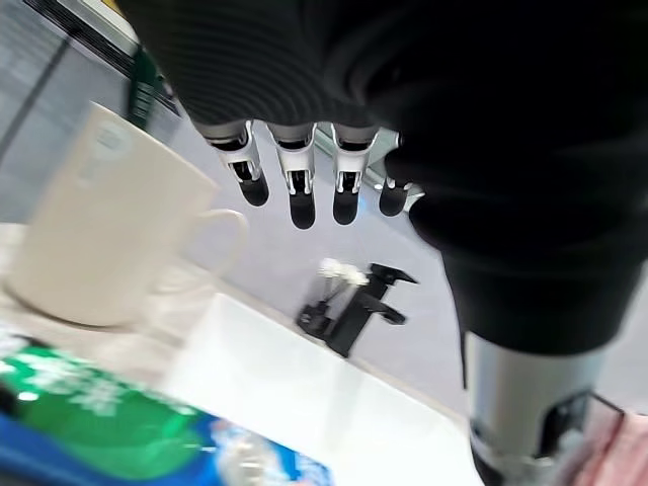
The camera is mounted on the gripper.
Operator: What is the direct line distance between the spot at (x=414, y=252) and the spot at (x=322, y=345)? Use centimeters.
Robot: 25.6
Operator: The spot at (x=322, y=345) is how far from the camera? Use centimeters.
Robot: 52.4
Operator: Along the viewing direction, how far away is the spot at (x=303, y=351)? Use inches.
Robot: 18.6
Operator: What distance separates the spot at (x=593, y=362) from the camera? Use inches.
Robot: 2.6
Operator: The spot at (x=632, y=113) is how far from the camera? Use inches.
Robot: 1.7
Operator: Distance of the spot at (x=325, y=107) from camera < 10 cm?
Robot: yes
